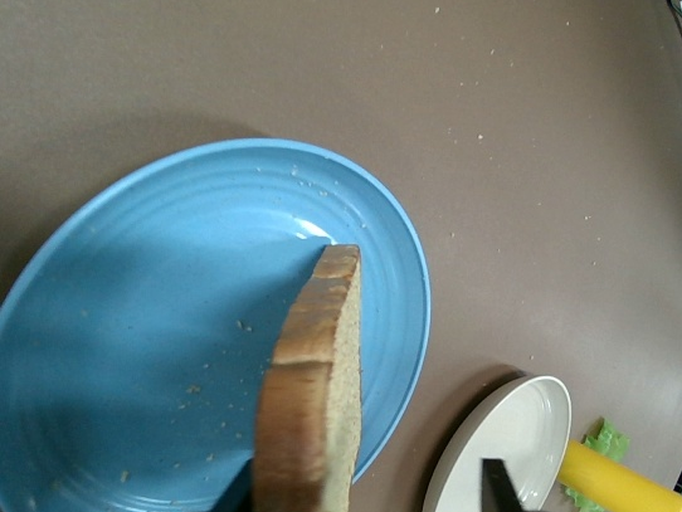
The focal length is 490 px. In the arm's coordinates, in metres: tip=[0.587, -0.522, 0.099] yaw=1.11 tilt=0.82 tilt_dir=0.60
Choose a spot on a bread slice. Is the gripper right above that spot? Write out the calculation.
Bread slice: pixel (308, 409)
Going straight down, the gripper lands at: (242, 363)
Offset right in the picture ≈ -0.031 m, ignoring height (the point only appears right of the landing spot because of the viewpoint)
Offset up in the picture ≈ 0.058 m, ignoring height (the point only appears below the landing spot because of the viewpoint)
Picture right, in the arm's axes = (cos(yaw), sin(yaw)) = (cos(1.11), sin(1.11)) = (0.445, 0.896)
Picture up, in the arm's axes = (-sin(yaw), cos(yaw)) = (-0.896, 0.445)
Move = offset right · picture right + offset up · picture up = -0.031 · (0.445, 0.896) + 0.058 · (-0.896, 0.445) = (-0.066, -0.002) m
Target = tip + move = (0.587, -0.522) + (-0.066, -0.002) = (0.521, -0.524) m
Distance to move = √((-0.066)² + (-0.002)²) = 0.066 m
Lined up (within 0.02 m)? 0.066 ≥ 0.02, so no
